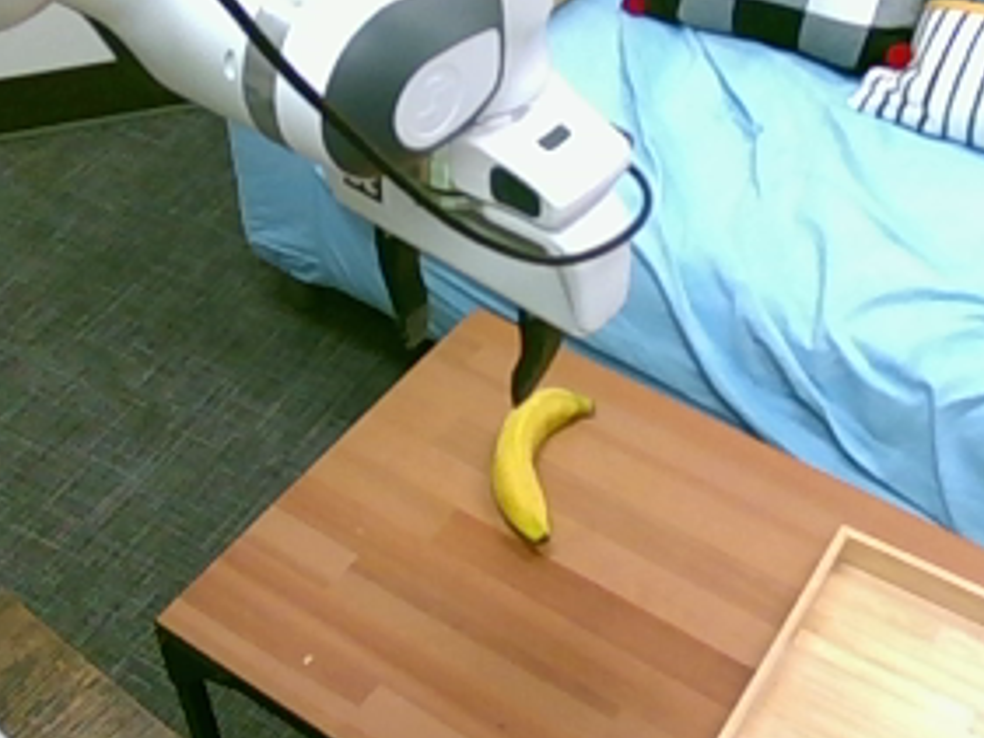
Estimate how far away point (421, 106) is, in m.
0.620
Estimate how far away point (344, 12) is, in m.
0.602
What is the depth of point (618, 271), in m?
0.760
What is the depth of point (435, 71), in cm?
61.4
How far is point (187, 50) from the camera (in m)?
0.650
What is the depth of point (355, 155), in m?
0.628
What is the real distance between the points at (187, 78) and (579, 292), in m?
0.232
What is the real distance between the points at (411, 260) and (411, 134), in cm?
23.9
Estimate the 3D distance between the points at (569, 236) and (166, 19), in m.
0.227
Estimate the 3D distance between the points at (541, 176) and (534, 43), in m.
0.065
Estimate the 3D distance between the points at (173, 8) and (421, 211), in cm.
21.4
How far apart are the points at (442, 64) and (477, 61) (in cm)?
2.5
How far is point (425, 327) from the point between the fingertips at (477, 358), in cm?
4.2
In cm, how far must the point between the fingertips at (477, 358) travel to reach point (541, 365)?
5.8
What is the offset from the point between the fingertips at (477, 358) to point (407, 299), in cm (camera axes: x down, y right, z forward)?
-3.7, -4.4, -0.7
